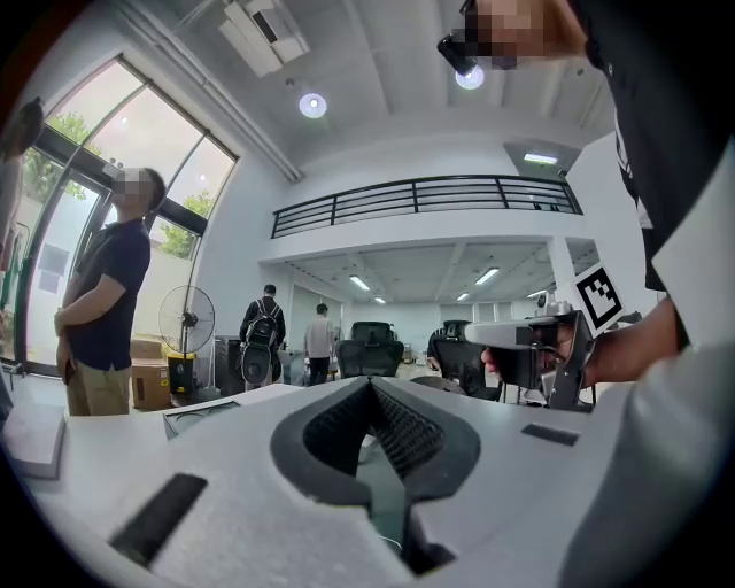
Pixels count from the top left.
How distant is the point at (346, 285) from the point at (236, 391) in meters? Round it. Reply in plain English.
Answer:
About 4.6 m.
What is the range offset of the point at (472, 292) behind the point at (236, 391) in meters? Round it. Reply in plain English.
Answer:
3.4 m.
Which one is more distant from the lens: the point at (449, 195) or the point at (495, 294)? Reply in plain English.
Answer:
That would be the point at (495, 294).
